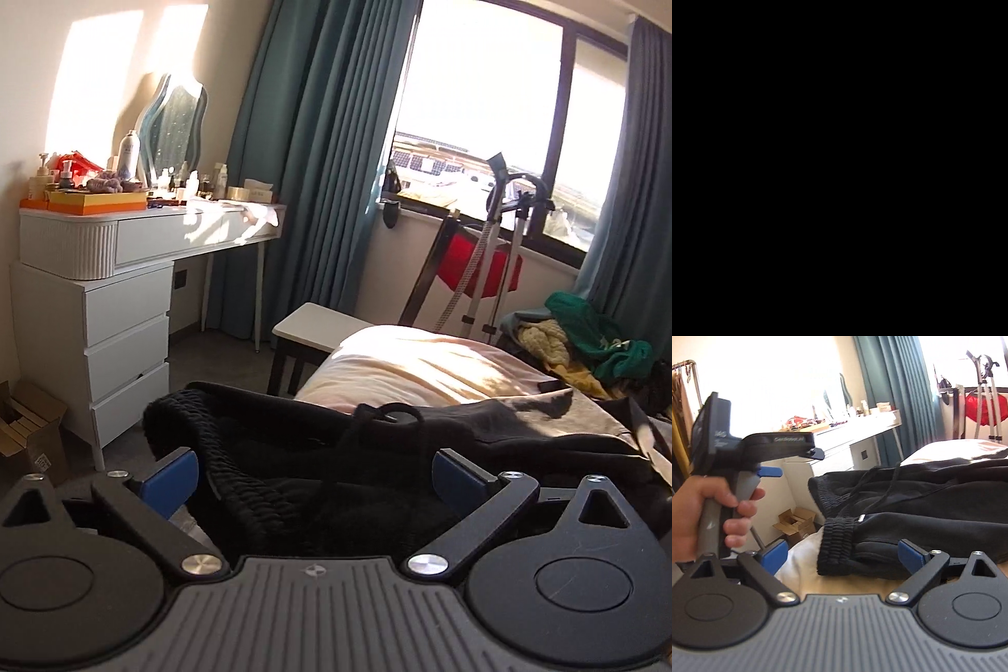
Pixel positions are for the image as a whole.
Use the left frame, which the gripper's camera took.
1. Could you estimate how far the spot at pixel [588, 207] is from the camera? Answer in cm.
Estimated at 165 centimeters.
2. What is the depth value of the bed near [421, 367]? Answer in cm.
69 centimeters, roughly.
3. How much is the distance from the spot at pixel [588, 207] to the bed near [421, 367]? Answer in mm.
1704 millimeters
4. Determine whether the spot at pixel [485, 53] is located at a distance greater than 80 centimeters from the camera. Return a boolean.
True
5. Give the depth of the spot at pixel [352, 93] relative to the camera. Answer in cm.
164 centimeters, roughly.
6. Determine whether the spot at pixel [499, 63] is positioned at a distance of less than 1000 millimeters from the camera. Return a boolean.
False
